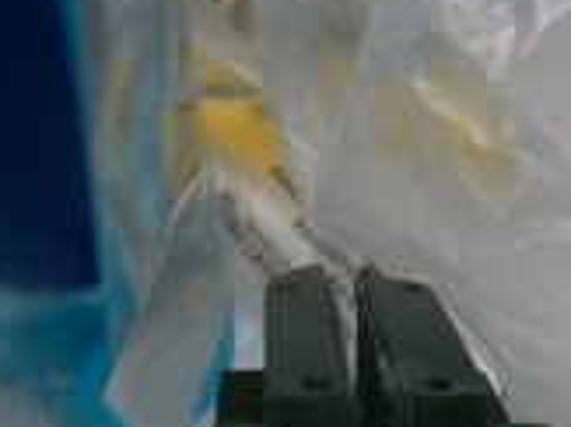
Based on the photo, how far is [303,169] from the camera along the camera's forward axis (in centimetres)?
17.5

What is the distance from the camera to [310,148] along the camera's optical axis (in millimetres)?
176

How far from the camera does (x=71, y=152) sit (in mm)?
71

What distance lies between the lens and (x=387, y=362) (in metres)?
0.082

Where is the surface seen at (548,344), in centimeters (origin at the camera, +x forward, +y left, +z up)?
(16.0, -5.6, -2.8)

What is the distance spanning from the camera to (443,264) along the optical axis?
170 mm

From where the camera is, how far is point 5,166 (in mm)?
72

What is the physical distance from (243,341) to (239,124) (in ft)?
0.175

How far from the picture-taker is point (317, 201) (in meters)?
0.173

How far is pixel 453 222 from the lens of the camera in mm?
175

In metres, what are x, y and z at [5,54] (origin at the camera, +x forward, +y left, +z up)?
(0.062, 0.022, 0.013)

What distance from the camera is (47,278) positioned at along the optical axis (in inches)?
3.39

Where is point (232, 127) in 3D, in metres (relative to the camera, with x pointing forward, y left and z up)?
(0.178, 0.012, 0.019)
